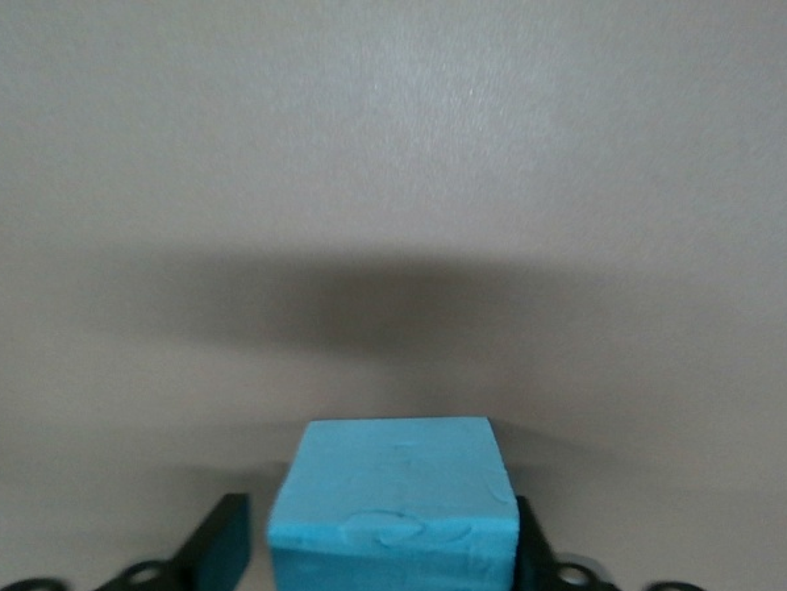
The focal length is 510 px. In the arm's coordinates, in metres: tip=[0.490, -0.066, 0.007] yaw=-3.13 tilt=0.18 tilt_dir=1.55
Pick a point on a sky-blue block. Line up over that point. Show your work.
Sky-blue block: at (394, 527)
Where the gripper would land: (376, 514)
Gap right in the image ≈ 0.007 m
Gap up in the image ≈ 0.025 m (measured in the arm's xy plane; from this camera angle, the point appears below the landing spot)
Image right, in the arm's axes = (cos(yaw), sin(yaw)) = (cos(-3.13), sin(-3.13)) = (-1.000, -0.012)
Image up, in the arm's axes = (-sin(yaw), cos(yaw)) = (0.012, -1.000)
Move = gap right · image right + gap up · image up = 0.007 · (-1.000, -0.012) + 0.025 · (0.012, -1.000) = (-0.007, -0.025) m
New position = tip + move = (0.490, -0.066) + (-0.007, -0.025) = (0.483, -0.091) m
Distance to move = √((-0.007)² + (-0.025)²) = 0.026 m
Lined up already (within 0.02 m)? 0.026 ≥ 0.02, so no
